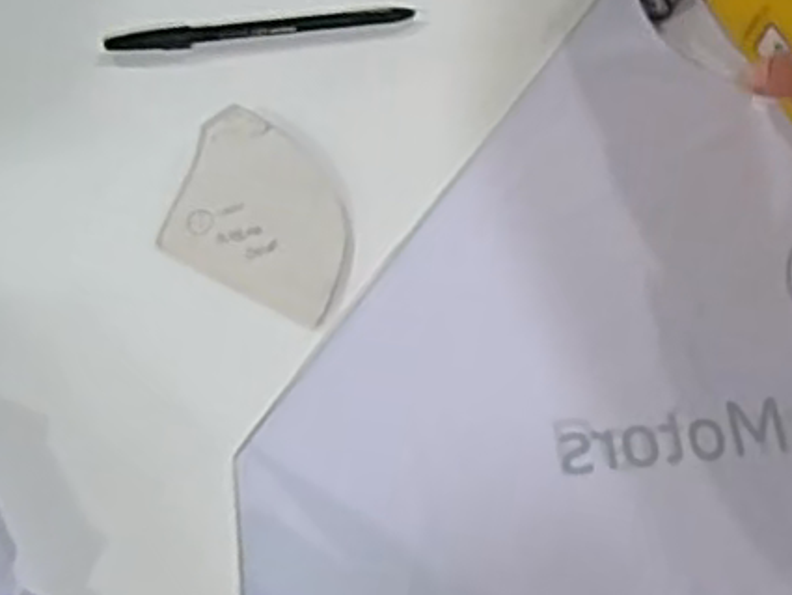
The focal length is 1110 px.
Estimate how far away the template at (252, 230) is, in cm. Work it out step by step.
Edges: (180, 185), (346, 271)
Actual size ≈ 8.5 cm
Apparent size = sqrt((346 - 180)^2 + (271 - 185)^2) = 187 px
Depth = focal length * actual size / apparent size = 1110 * 8.5 / 187 = 50.5 cm
